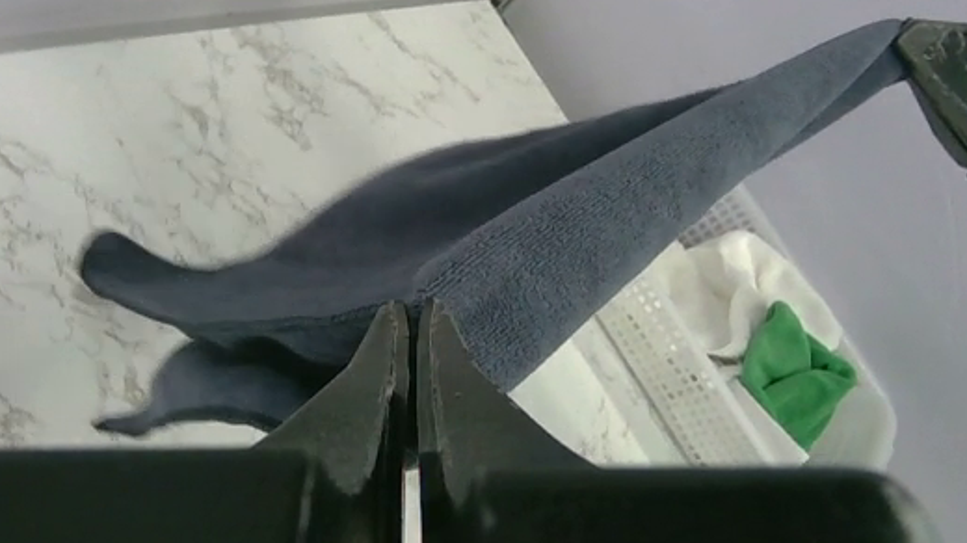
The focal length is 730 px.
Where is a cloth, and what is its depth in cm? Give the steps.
Position in the image: (793, 374)
Endpoints: (753, 337), (833, 412)
Size in pixels = sqrt((833 - 753)^2 + (412 - 337)^2) = 110 px
True size: about 10.1 cm
Distance from the camera = focal length * true size / size in pixels = 730 * 10.1 / 110 = 67.0 cm
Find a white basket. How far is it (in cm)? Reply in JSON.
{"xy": [690, 397], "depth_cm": 68.4}
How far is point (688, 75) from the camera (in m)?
0.830
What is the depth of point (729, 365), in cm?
68.5
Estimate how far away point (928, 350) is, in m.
0.742
